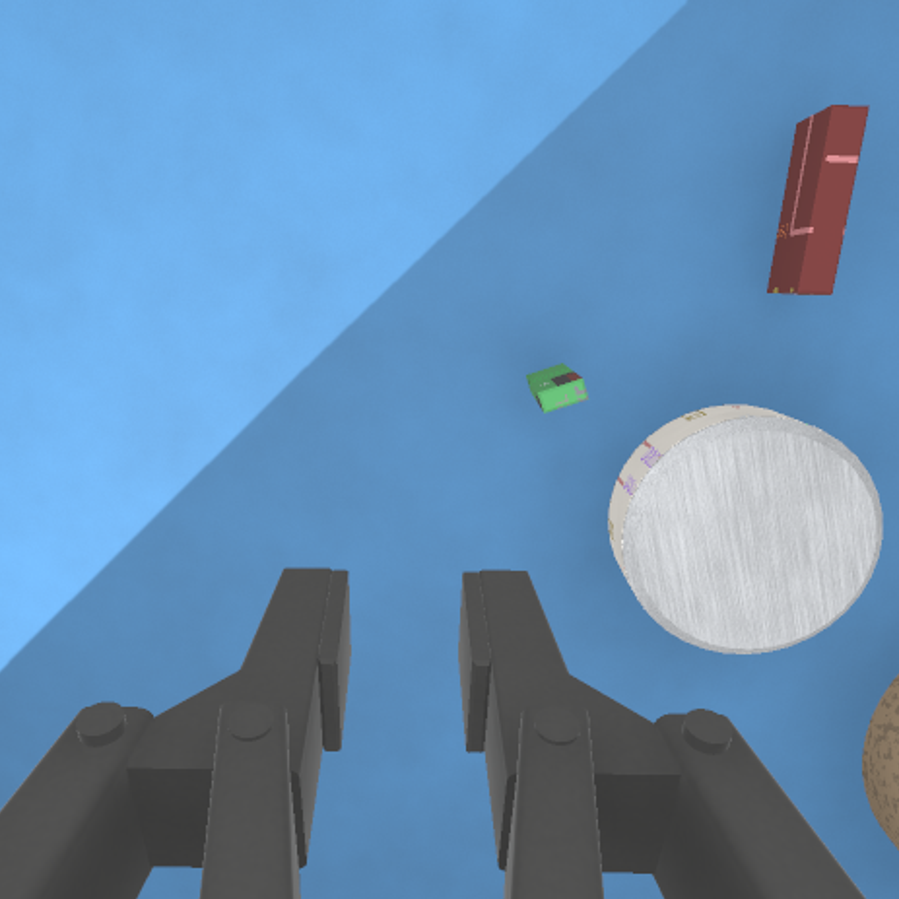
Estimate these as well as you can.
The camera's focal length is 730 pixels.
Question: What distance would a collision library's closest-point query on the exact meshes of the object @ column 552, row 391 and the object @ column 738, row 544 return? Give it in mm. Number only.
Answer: 36

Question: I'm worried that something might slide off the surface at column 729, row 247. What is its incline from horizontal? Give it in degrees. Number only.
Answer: 0

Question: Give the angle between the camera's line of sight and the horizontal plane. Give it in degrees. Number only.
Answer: 78

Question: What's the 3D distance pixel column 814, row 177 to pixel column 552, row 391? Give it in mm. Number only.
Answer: 107

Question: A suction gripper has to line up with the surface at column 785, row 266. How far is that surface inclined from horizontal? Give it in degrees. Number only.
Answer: 90

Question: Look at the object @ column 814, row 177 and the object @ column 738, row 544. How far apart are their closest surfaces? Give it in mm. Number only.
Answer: 40

